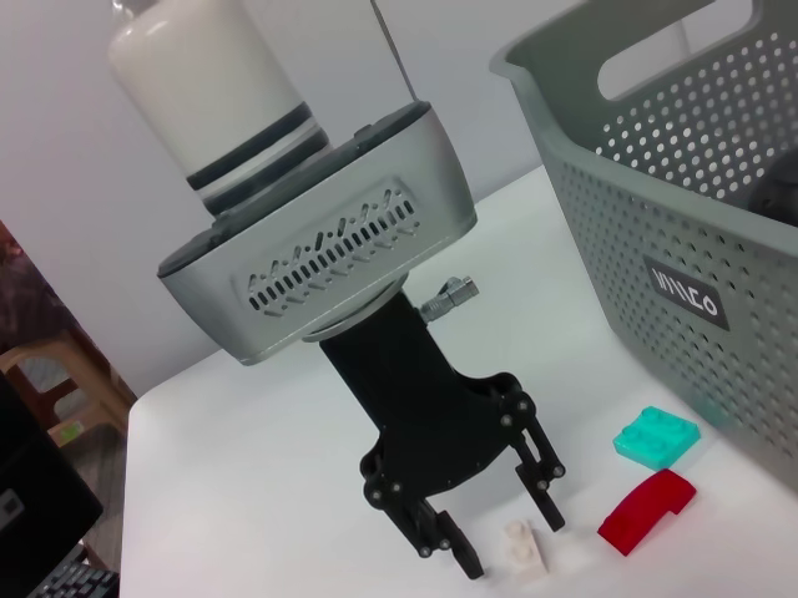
Prompt: Quick check: width of the teal block seen at (x=657, y=436)?
(A) 3.3 centimeters
(B) 17.9 centimeters
(C) 10.1 centimeters
(D) 5.7 centimeters
Response: A

Prompt: Tell me the distance from the camera to the teal block seen at (x=657, y=436).
(A) 38.9 centimeters
(B) 18.7 centimeters
Response: A

Prompt: The red curved block seen at (x=645, y=508) length?
(A) 6.8 centimeters
(B) 4.8 centimeters
Response: B

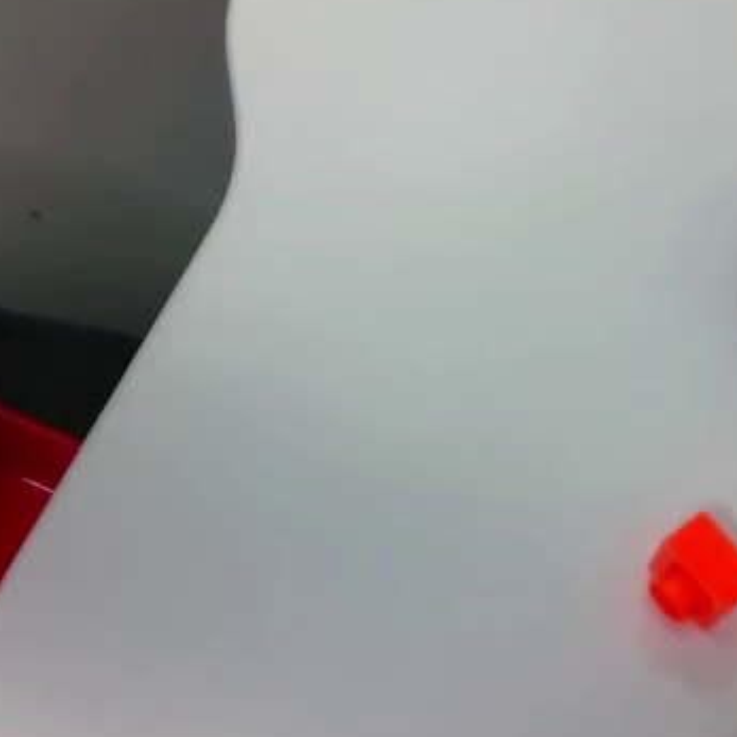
Prompt: Quick check: width of the small block seen at (x=701, y=572), in centimetres?
Response: 1.8 centimeters

Prompt: Tell me the distance from the camera to the small block seen at (x=701, y=572).
(A) 36.4 centimeters
(B) 21.3 centimeters
Response: B

